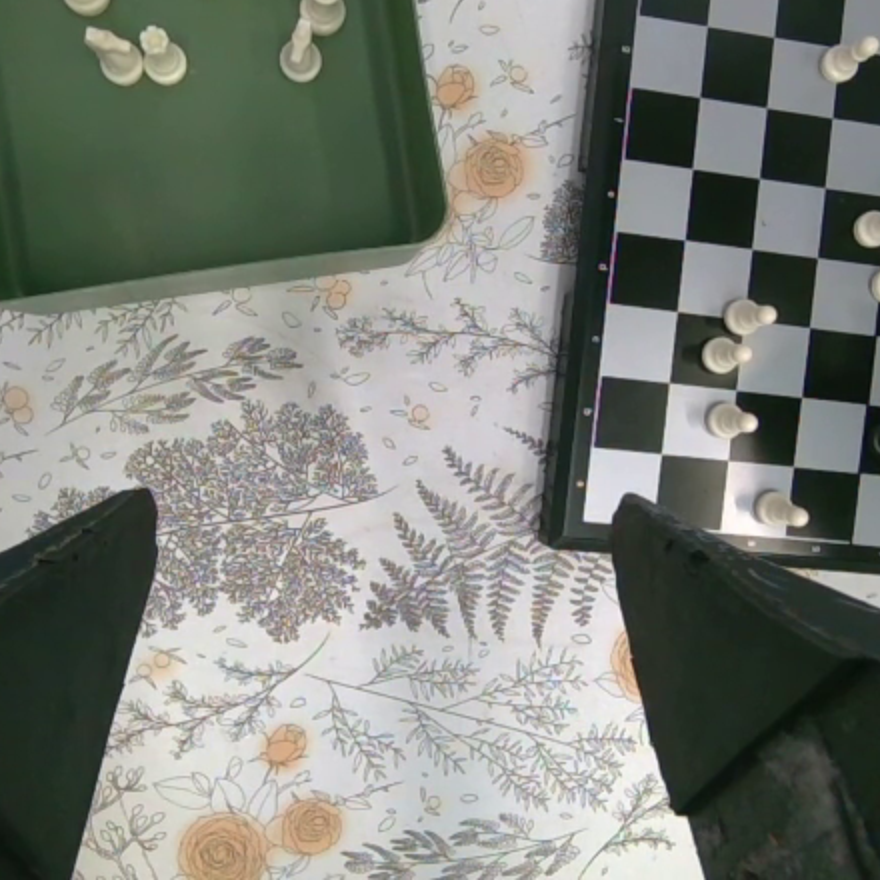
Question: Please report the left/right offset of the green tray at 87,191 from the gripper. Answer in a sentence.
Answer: That's 12.9 centimetres to the left.

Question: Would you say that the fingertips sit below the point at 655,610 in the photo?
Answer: No.

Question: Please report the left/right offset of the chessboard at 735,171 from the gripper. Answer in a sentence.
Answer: That's 15.4 centimetres to the right.

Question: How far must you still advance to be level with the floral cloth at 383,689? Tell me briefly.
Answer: Around 5.0 centimetres forward.

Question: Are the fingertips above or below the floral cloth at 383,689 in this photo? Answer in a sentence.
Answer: In the photo, the fingertips are above the floral cloth at 383,689.

